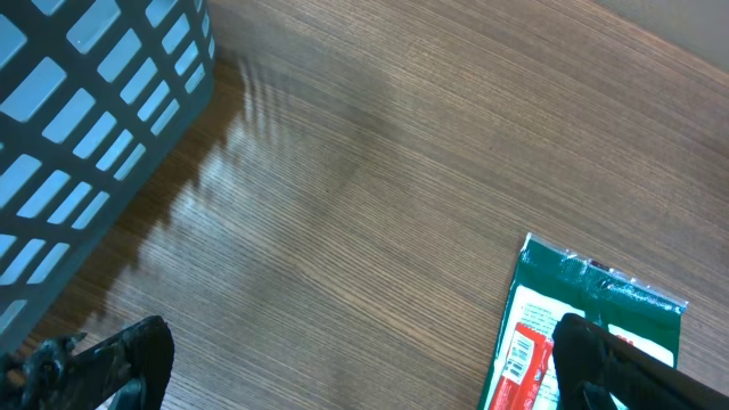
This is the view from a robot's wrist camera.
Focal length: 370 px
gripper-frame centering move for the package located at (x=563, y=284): right: 0.16 m and down: 0.11 m
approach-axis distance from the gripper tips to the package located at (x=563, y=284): 0.17 m
